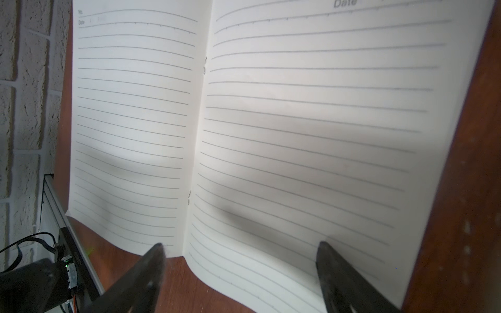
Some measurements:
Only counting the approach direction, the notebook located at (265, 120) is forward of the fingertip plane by five centimetres.
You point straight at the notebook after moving one centimetre to the right and six centimetres up.
